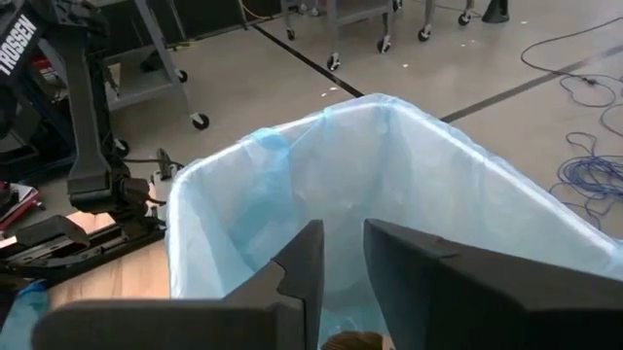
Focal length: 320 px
(1) Point (459, 137) and the point @ (390, 185): which one is nearer to the camera?
Solution: point (459, 137)
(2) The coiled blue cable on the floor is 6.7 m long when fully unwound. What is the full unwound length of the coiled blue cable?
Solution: The blue cable is 6.7 m long when fully unwound.
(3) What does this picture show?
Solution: A dark gripper is held over a bin lined with thin pale blue plastic, with a black robot arm, wheeled carts and loose cables on the floor around it.
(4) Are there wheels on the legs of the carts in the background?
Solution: Yes, they have wheels.
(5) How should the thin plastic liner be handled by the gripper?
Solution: Gently, to avoid tearing it.
(6) closer to camera: point (77, 123) or point (579, 145)?
Solution: point (77, 123)
